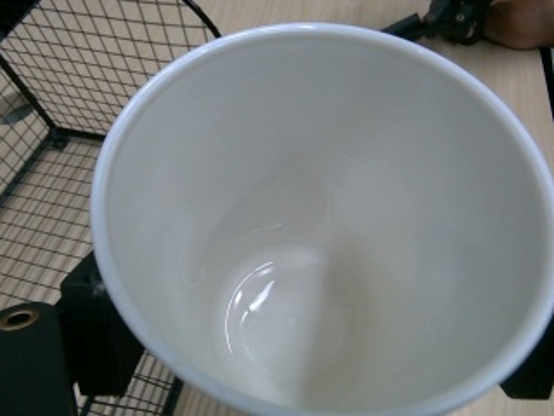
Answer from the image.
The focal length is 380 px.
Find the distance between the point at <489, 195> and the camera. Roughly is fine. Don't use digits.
six centimetres

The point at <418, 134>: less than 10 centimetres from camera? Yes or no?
yes

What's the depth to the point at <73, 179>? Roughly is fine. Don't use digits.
thirty-three centimetres

